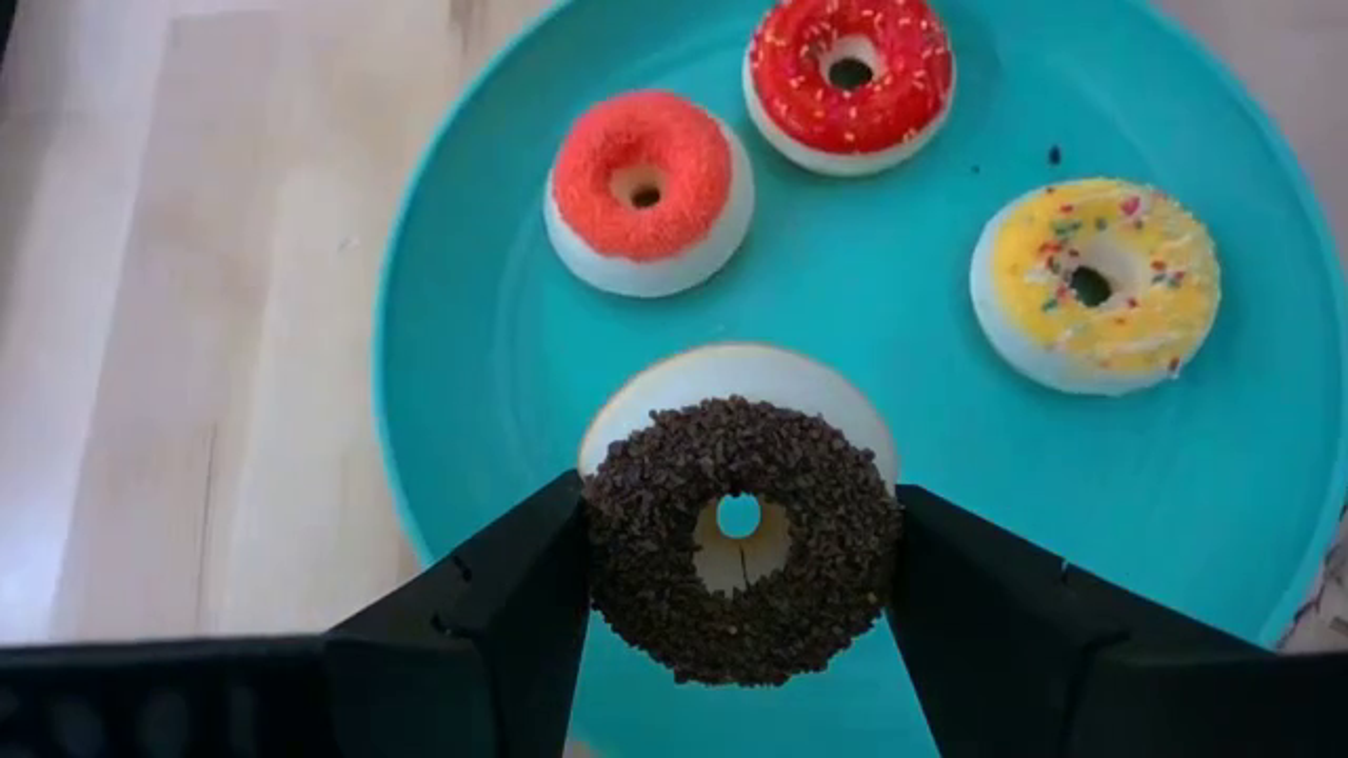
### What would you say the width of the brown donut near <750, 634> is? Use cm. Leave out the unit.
4.0

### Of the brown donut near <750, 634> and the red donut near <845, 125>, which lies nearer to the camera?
brown donut

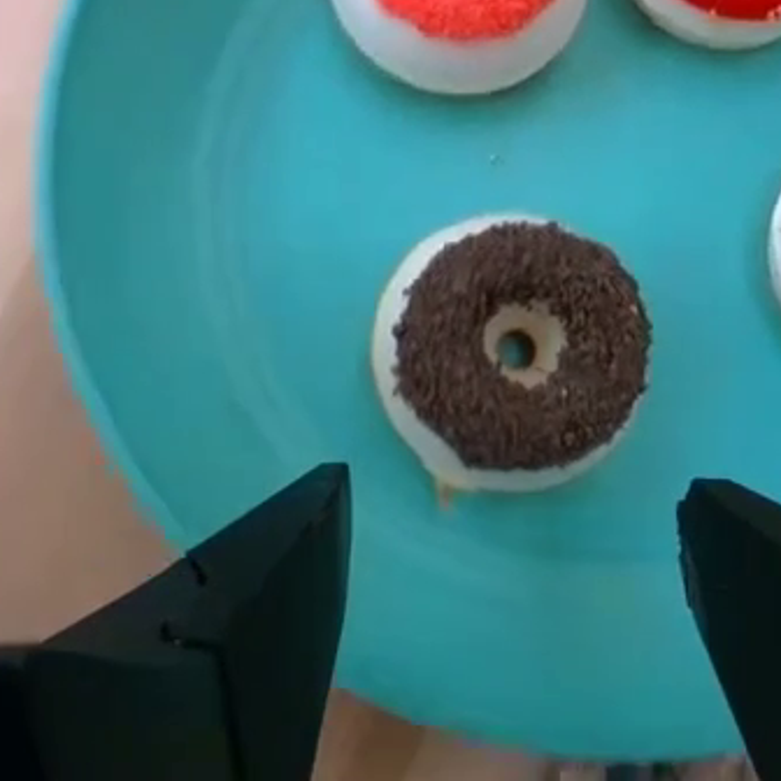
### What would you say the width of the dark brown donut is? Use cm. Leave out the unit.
4.3

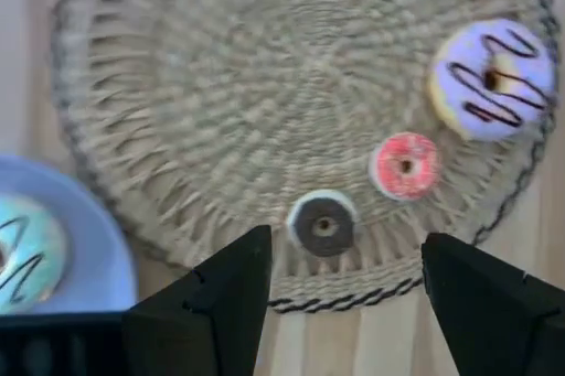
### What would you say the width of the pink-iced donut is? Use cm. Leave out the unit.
4.9

